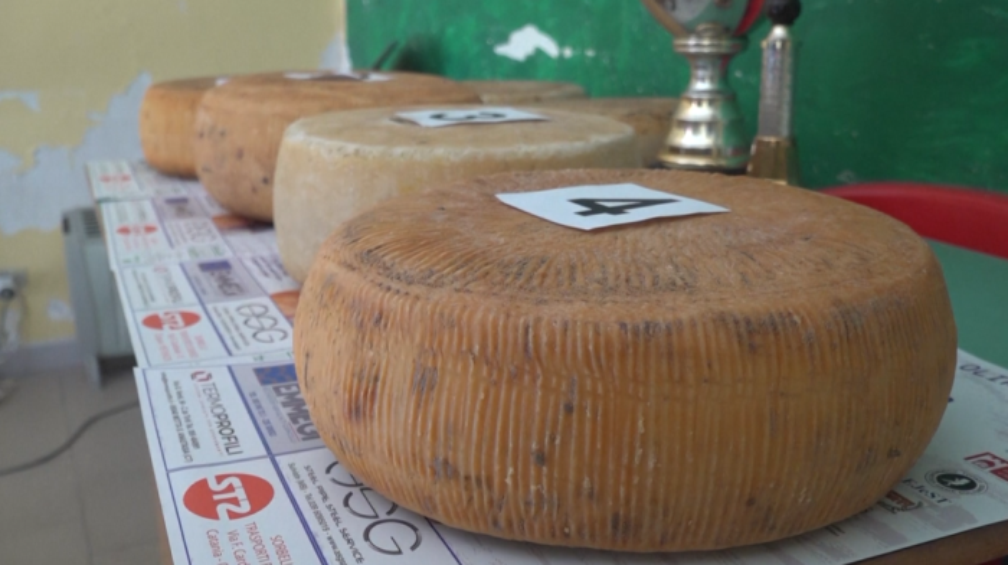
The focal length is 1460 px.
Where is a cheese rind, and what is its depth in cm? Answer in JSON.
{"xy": [628, 362], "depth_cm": 69.9}
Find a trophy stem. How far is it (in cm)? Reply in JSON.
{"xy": [707, 107], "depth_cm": 112.4}
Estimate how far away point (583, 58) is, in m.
1.562
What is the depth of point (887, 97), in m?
1.067
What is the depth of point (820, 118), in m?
1.135
